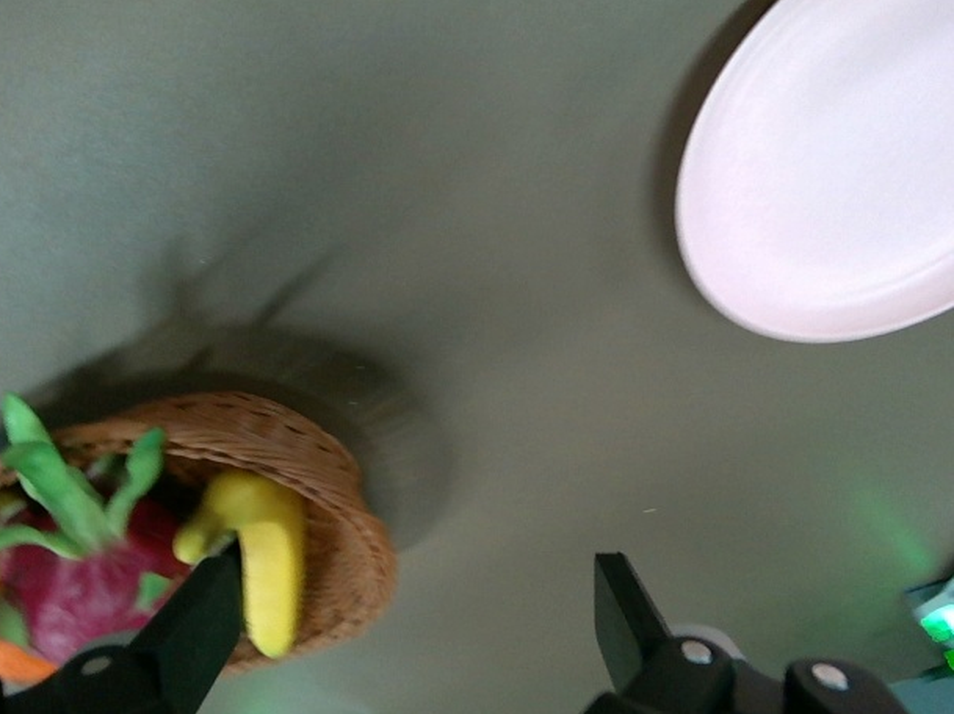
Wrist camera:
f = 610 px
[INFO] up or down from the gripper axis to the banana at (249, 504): down
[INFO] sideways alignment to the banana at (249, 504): 3.9 in left
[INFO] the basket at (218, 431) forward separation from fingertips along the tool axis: 5.6 in
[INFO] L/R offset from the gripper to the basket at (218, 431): 4.2 in left
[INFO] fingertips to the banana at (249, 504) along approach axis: 6.1 in
